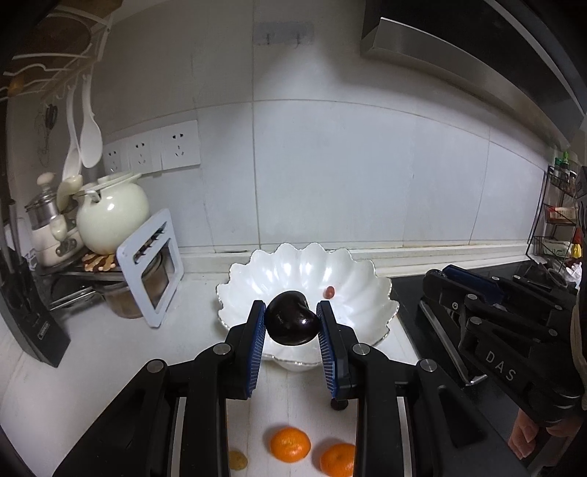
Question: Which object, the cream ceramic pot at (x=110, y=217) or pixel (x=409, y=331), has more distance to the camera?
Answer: That's pixel (x=409, y=331).

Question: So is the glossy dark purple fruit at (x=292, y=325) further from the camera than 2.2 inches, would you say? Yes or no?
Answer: yes

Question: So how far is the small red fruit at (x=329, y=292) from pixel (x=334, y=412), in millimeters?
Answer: I'd say 223 millimeters.

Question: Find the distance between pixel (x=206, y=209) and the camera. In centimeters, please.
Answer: I'd estimate 44.3 centimeters.

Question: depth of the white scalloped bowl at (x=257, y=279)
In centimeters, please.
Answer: 41.6 centimeters or so.

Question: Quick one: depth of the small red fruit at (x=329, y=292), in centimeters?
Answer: Estimated at 40.9 centimeters.

